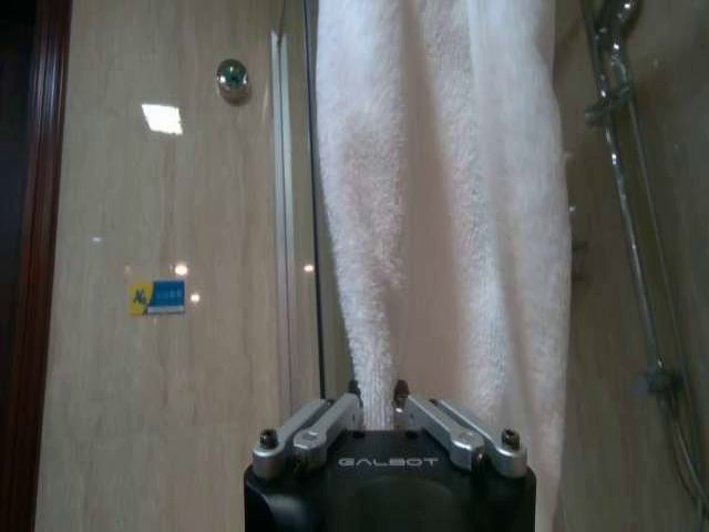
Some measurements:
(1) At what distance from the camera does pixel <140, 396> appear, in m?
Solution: 0.802
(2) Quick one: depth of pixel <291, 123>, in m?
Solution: 1.002
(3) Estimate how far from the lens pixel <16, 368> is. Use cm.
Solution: 72.3
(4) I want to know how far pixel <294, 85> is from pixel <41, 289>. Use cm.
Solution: 70.0
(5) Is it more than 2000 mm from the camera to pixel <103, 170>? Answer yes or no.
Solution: No.
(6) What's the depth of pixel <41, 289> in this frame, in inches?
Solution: 30.2
